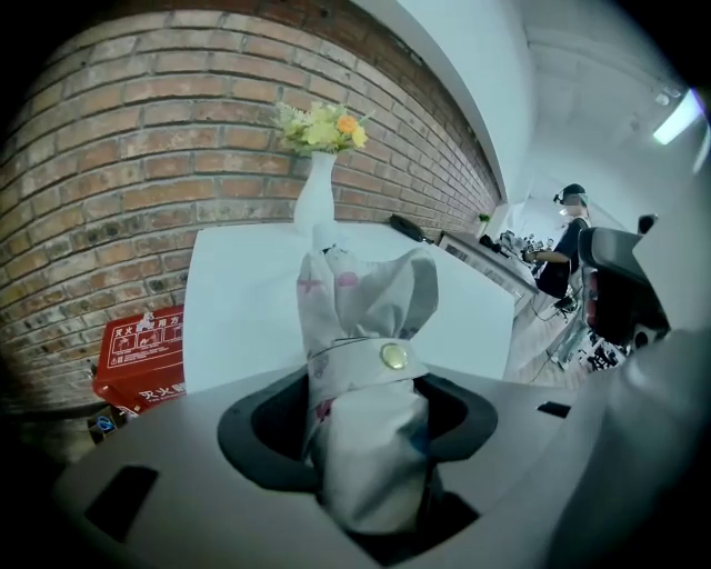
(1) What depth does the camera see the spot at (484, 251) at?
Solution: 101.8 centimeters
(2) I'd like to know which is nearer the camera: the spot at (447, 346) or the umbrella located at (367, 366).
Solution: the umbrella located at (367, 366)
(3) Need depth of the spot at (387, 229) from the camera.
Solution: 65.6 centimeters
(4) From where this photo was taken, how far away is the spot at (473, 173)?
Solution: 96.3 centimeters
